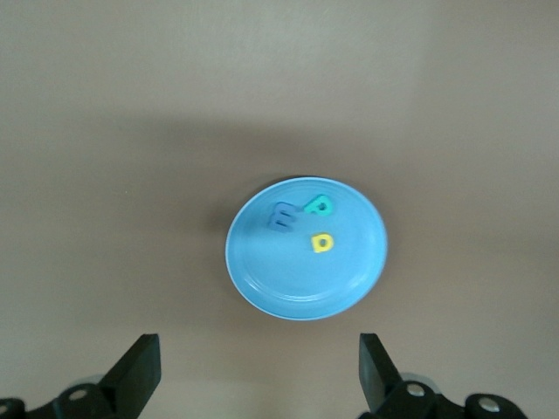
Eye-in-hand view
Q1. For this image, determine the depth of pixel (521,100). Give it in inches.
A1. 15.4 inches

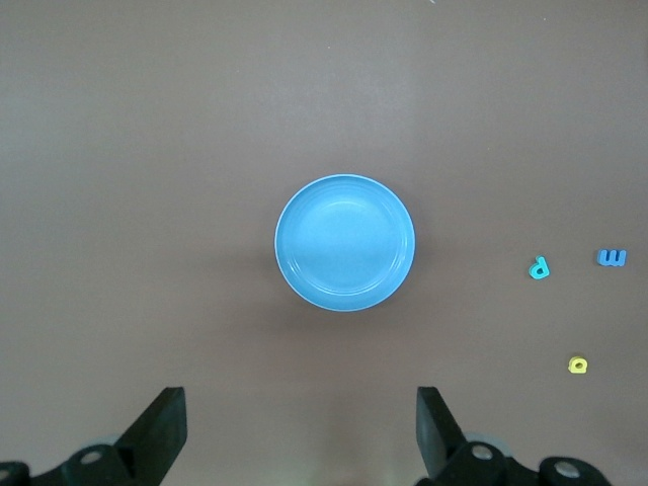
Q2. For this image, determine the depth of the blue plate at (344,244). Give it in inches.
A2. 22.3 inches

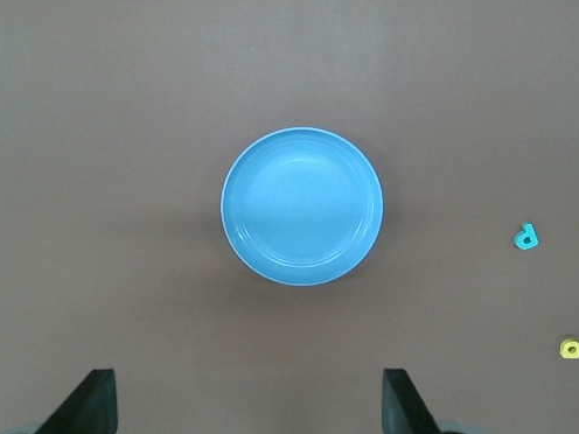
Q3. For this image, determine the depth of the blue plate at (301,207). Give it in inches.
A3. 22.3 inches

